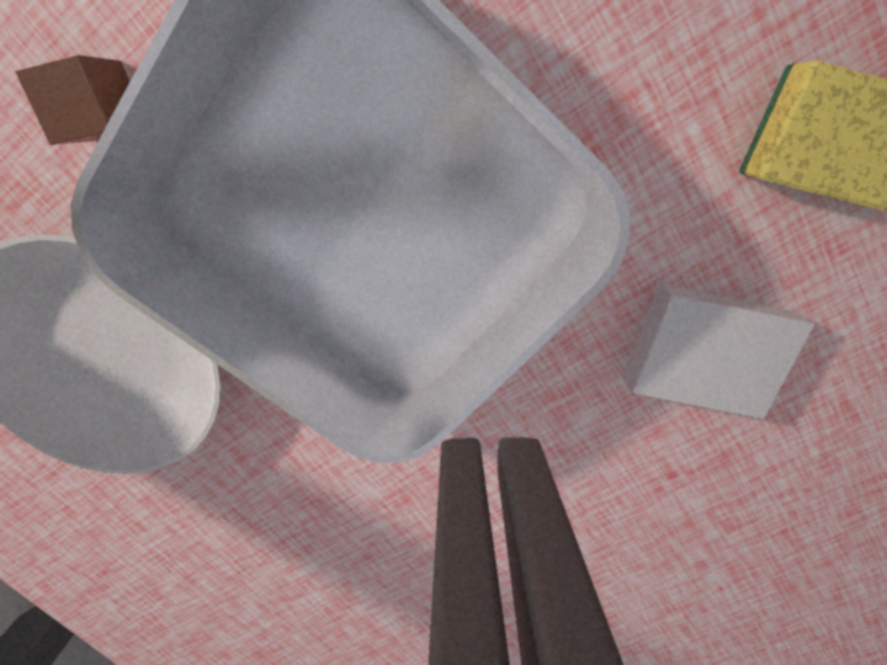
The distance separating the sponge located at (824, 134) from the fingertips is 10.8 in.
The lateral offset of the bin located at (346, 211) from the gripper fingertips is 2.3 in left.
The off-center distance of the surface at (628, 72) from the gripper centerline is 3.8 in right.
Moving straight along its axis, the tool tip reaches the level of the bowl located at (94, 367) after 8.7 in.
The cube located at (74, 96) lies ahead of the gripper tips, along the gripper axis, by 8.5 in.
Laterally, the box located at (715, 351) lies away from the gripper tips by 6.3 in right.
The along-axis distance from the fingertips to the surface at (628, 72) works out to 9.3 in.
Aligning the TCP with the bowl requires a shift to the left.
